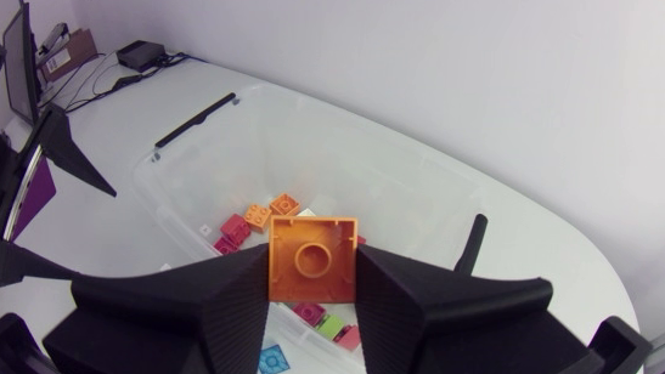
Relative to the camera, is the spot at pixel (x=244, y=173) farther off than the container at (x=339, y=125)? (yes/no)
Yes

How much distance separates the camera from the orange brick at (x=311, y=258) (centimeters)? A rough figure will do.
Close to 10 cm.

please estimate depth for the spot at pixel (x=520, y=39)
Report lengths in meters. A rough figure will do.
Roughly 0.31 m.

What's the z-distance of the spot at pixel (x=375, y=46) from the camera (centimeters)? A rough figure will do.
That's 46 cm.

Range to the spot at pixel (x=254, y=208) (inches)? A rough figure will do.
Looks like 15 in.

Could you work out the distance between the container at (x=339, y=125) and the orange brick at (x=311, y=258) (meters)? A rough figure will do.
approx 0.19 m

